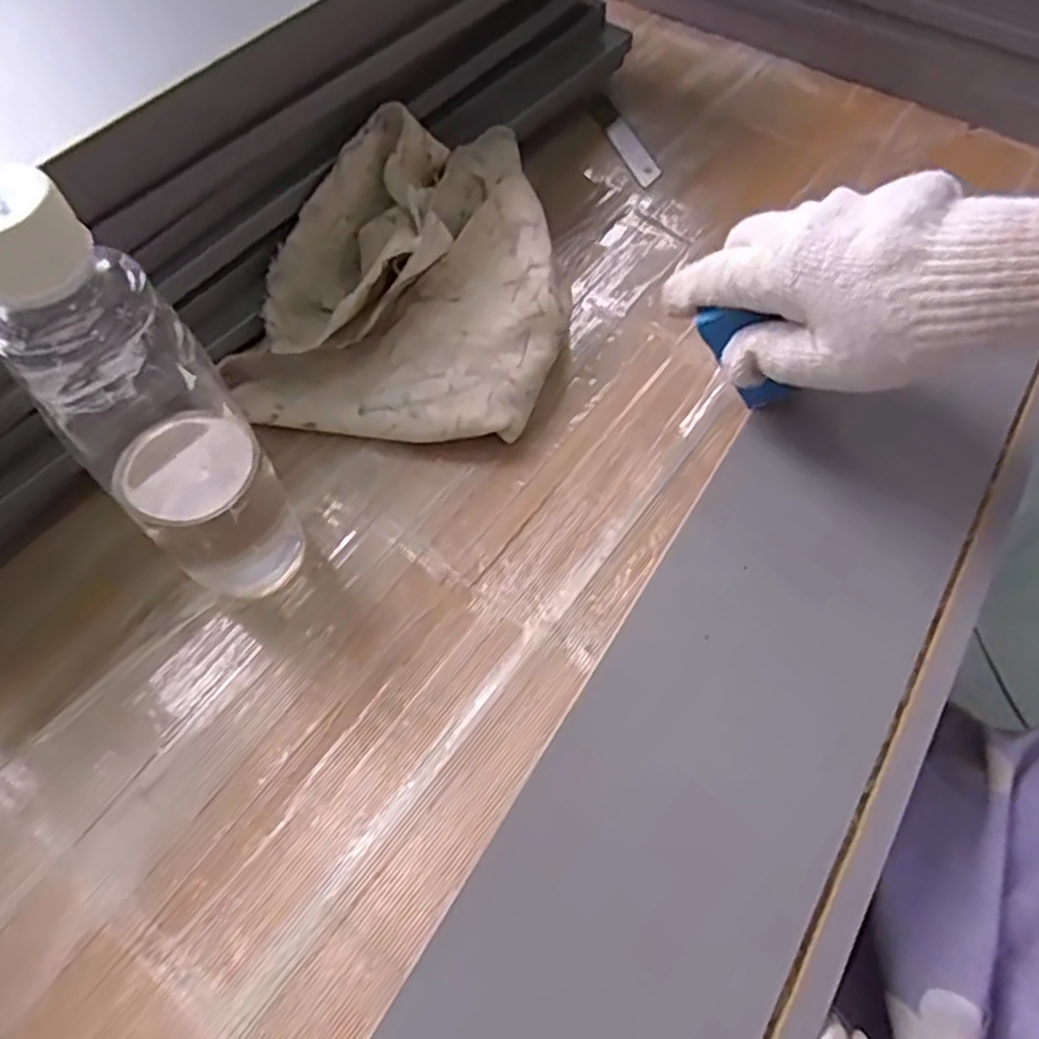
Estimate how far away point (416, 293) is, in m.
0.363
